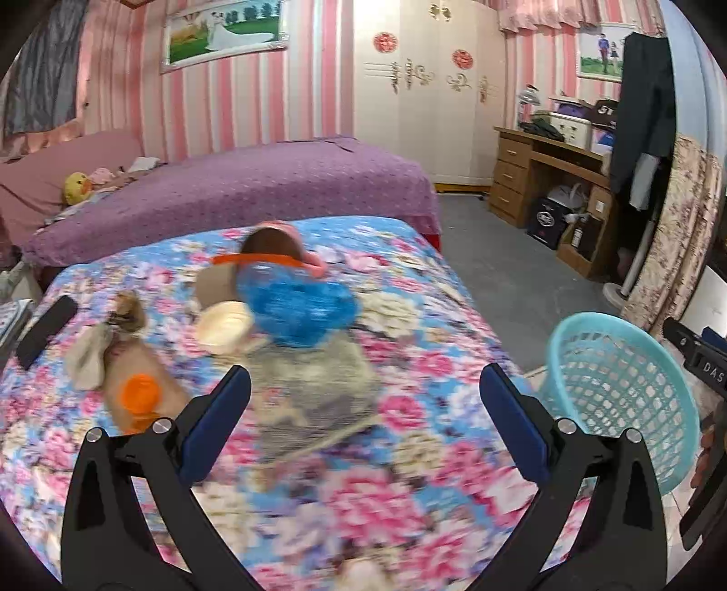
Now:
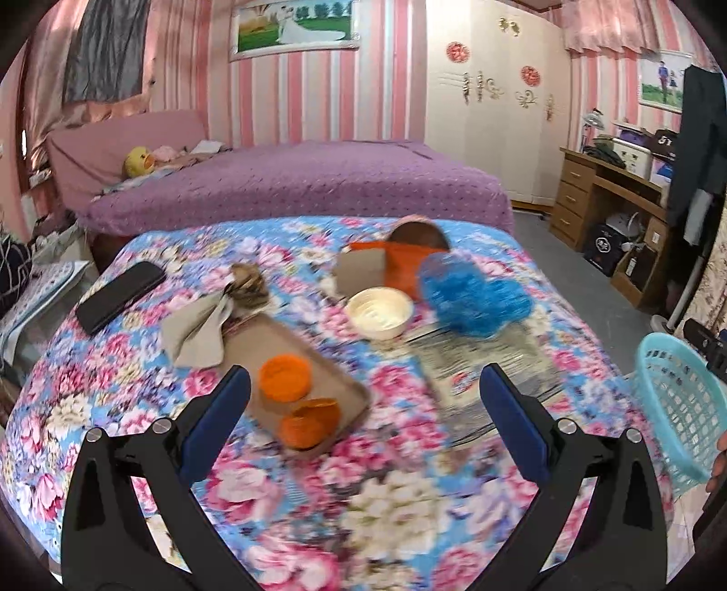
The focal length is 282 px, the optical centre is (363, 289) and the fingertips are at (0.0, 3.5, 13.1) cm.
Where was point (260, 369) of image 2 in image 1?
[124, 388]
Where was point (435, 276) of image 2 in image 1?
[247, 288]
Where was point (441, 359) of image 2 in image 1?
[264, 373]
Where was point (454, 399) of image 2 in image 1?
[265, 415]
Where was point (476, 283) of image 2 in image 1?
[283, 292]
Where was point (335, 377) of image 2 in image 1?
[176, 392]
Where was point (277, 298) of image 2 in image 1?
[152, 319]
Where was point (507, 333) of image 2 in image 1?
[334, 343]
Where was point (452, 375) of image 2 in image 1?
[266, 390]
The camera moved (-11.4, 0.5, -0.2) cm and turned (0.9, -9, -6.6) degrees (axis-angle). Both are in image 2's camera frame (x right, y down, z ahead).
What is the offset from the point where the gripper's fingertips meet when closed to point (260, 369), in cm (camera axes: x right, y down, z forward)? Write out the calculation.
Match in image 1: (124, 388)
Lens distortion: too large to triangulate
Depth: about 20.3 cm
Right of the camera: about -8.0 cm
Down from the camera: about 6.2 cm
From the fingertips = (right, down, depth) - fingertips = (-8.0, 6.2, 20.3) - (0.0, 3.5, 13.1) = (-8.0, 2.7, 7.2) cm
If I closed now, would that point be between the fingertips? no
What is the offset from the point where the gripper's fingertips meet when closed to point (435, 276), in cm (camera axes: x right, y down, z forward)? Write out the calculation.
Match in image 1: (247, 288)
Lens distortion: small
Corrected for the turn = (247, 288) rotated by (-0.9, 9, 6.6) degrees = (297, 282)
Disparity in x = 297 - 435 = -138 px
Pixels from centre = 297 - 363 = -66 px
Depth = (focal length * move right - pixels from centre * move ahead) / disparity = (282 * (-11.4) - (-66) * (-0.2)) / (-138) = (-3214.8 - 13.2) / (-138) = -3228 / (-138) = 23.4 cm
Right of the camera: about 6.1 cm
Down from the camera: about -1.1 cm
From the fingertips = (right, down, depth) - fingertips = (6.1, -1.1, 23.4) - (0.0, 3.5, 13.1) = (6.1, -4.6, 10.3) cm
If I closed now, would that point be between the fingertips? no
